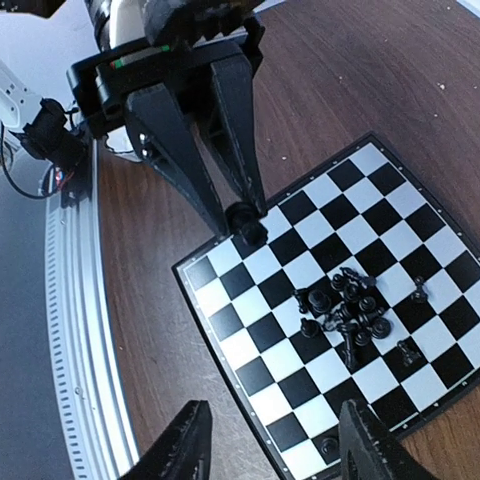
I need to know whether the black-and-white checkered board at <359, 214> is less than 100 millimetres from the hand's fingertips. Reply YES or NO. NO
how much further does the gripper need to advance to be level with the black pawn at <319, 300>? Counting only the direction the gripper points, the black pawn at <319, 300> is ahead of the jaw tips by 197 millimetres.
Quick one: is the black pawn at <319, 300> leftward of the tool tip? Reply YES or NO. NO
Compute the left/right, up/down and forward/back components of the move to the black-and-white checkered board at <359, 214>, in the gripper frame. The hand-frame displacement from the fingertips to the black-and-white checkered board at <359, 214> is 88 millimetres right, 27 millimetres down and 256 millimetres forward.
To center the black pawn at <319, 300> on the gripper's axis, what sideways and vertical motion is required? The alignment correction needed for the black pawn at <319, 300> in the tool frame is 43 millimetres right and 90 millimetres down.
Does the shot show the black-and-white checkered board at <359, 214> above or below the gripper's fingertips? The black-and-white checkered board at <359, 214> appears above the gripper's fingertips in the shot.
